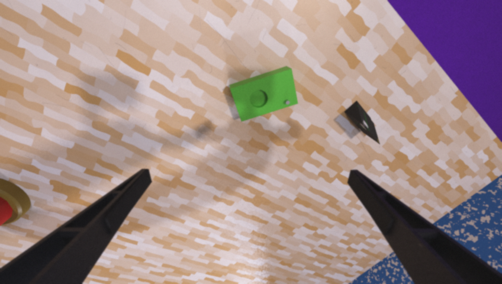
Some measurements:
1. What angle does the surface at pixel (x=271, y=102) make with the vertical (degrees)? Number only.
90
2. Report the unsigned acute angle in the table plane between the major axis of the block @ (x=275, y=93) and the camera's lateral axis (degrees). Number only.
16
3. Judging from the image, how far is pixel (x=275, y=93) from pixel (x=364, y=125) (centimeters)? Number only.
14
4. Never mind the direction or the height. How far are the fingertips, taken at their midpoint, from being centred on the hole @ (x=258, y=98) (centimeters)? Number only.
3
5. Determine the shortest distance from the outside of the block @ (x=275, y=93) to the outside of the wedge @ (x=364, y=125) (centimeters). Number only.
9
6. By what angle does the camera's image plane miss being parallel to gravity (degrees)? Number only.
61
